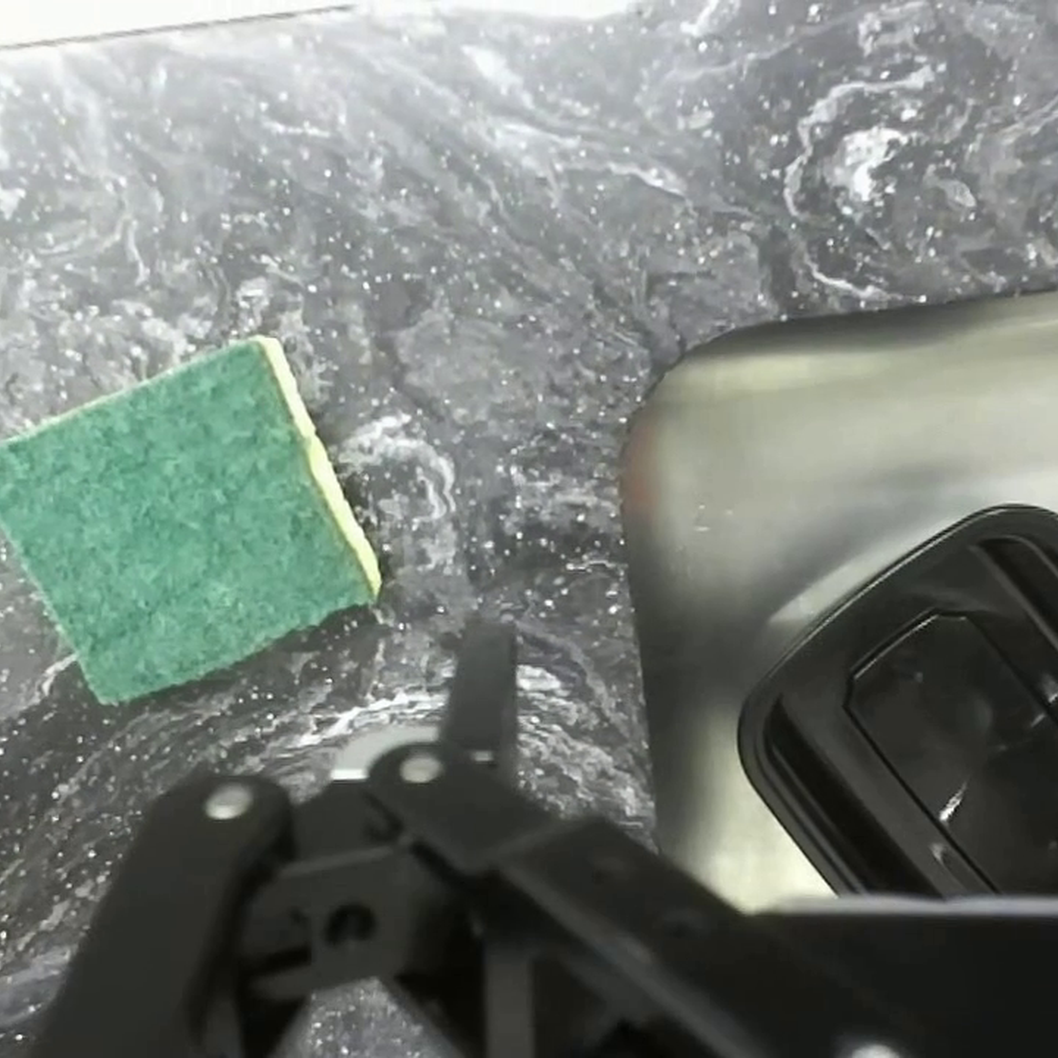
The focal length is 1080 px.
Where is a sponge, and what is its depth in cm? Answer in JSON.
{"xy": [177, 522], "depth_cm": 26.5}
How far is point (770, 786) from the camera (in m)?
0.390
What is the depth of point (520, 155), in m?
0.259
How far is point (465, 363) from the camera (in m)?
0.271
